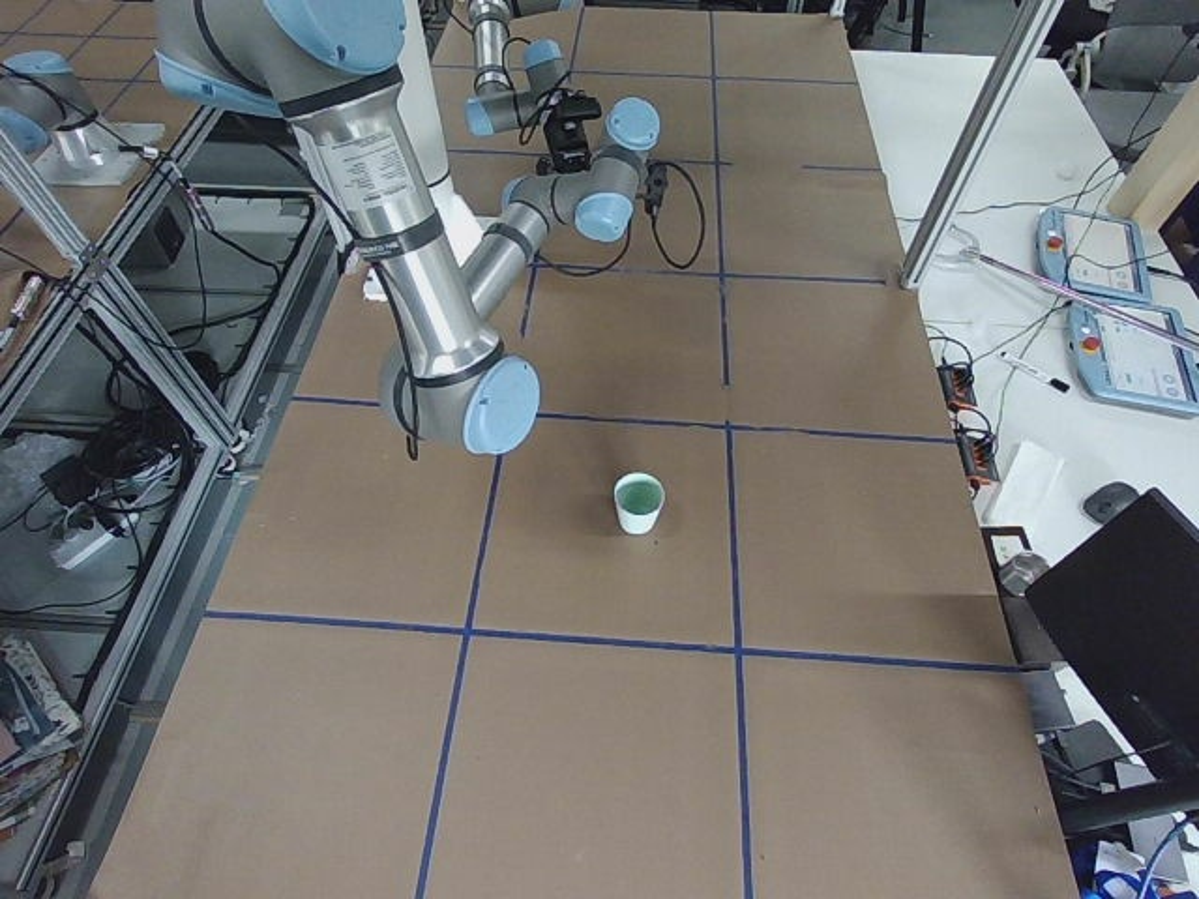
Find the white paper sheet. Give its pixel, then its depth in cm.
(1025, 495), 126.2 cm
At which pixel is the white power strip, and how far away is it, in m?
(68, 545), 1.869 m
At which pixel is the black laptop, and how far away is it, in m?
(1123, 607), 0.827 m
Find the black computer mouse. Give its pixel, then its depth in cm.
(1110, 499), 123.4 cm
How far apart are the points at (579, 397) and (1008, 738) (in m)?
0.833
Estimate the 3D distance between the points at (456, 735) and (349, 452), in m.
0.521
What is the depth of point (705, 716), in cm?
95.6
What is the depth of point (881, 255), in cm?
150.1
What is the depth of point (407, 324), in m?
0.749
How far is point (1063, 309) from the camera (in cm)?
154.4
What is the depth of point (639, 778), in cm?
91.0
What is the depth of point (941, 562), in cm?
108.5
